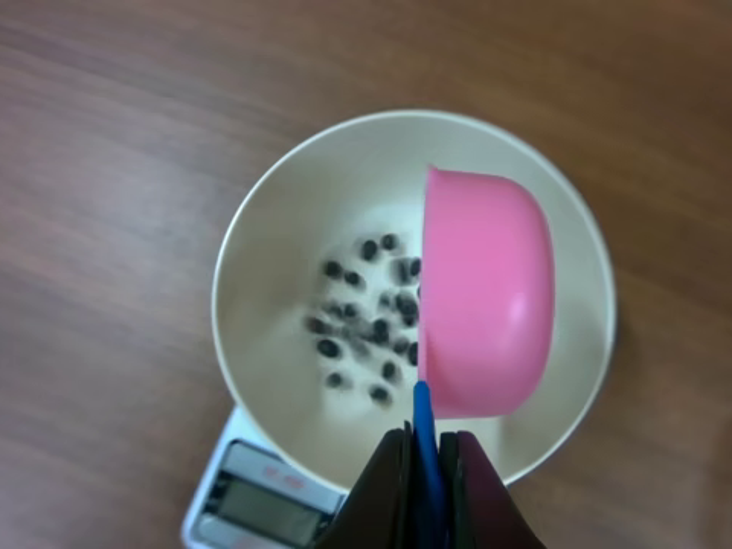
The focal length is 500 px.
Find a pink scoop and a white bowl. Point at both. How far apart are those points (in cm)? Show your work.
Pink scoop: at (487, 275), depth ≈ 11.6 cm
White bowl: at (337, 192), depth ≈ 25.6 cm
Offset across the image ≈ 7.5 cm
Depth offset = 25.6 - 11.6 = 14.0 cm
Straight-line distance = √(offset across the image² + depth offset²) = √(7.5² + 14.0²) = 15.9 cm
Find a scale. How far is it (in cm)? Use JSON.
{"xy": [263, 508], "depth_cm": 26.1}
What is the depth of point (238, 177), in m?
0.323
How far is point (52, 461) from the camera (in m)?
0.277
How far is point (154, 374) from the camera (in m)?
0.291
